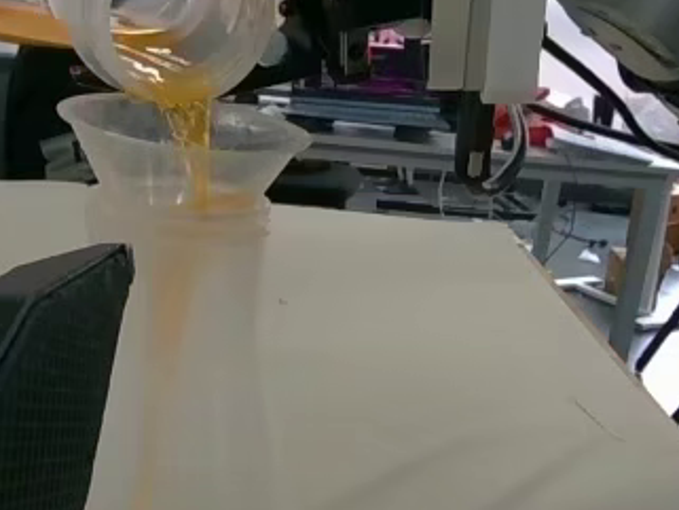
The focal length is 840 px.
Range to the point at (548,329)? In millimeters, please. 533 millimeters.
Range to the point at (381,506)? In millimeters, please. 320 millimeters.
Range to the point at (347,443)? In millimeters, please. 365 millimeters.
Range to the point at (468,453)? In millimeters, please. 367 millimeters.
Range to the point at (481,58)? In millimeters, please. 225 millimeters.
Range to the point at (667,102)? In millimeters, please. 367 millimeters.
